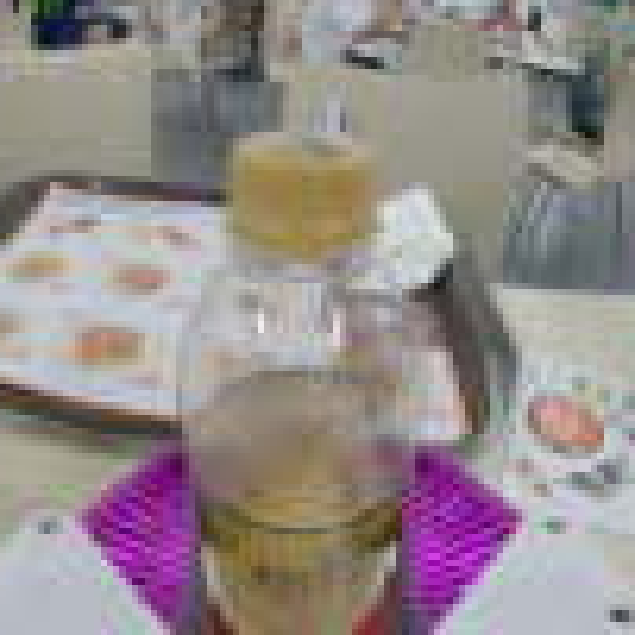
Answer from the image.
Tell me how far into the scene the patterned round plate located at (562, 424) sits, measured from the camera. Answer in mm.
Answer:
It's roughly 338 mm from the lens.
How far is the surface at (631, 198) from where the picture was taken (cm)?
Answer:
It's about 308.4 cm away.
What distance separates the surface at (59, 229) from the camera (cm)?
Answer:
Maybe 44.1 cm.
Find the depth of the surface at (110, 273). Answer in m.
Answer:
It's roughly 0.395 m from the lens.
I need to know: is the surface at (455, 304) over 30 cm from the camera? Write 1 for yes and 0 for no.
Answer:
1
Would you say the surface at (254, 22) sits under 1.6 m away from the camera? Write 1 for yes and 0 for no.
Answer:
0
